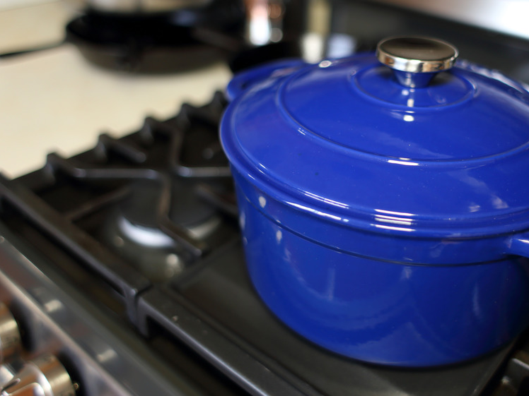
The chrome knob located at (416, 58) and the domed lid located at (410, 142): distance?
61mm.
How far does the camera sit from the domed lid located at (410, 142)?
379mm.
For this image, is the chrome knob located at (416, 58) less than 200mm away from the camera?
Nope.
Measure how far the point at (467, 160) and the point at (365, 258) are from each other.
85mm.
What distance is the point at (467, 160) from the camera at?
368mm.
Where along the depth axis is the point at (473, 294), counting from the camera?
372mm.
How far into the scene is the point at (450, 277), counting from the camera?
363mm.
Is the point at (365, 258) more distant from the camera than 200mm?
Yep.
